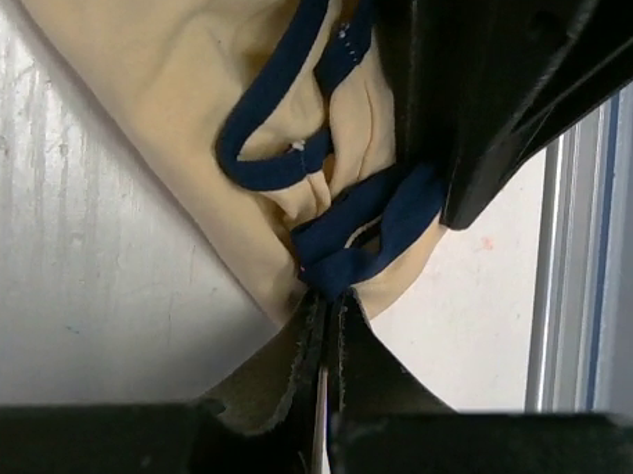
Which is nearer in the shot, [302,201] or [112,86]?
[112,86]

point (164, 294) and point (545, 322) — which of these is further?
point (545, 322)

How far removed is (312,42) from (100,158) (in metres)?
0.05

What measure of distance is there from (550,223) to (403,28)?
167 millimetres

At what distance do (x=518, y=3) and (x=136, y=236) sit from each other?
0.09 meters

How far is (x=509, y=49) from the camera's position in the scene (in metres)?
0.10

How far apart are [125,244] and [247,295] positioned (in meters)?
0.04

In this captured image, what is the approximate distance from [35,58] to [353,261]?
0.08 m

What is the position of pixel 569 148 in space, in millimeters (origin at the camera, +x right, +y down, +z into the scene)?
(126, -44, 255)

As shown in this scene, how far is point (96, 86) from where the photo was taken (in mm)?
105

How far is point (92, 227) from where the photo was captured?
0.11 meters

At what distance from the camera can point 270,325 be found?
148 millimetres

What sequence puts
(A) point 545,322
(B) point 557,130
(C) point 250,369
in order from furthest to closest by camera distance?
(A) point 545,322, (B) point 557,130, (C) point 250,369

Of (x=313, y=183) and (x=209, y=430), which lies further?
(x=313, y=183)

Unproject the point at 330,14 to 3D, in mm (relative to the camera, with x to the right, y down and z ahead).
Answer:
(3, -52, 123)

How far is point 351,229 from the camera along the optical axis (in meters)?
0.14

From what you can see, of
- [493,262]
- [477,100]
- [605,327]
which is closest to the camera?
[477,100]

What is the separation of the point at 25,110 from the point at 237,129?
4.0cm

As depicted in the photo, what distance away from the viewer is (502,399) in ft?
0.78

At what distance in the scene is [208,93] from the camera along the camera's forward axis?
114 millimetres

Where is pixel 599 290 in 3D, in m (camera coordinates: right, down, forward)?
(0.158, 0.030, 0.290)

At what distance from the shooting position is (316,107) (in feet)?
0.43

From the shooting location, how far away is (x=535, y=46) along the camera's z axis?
9.6 cm
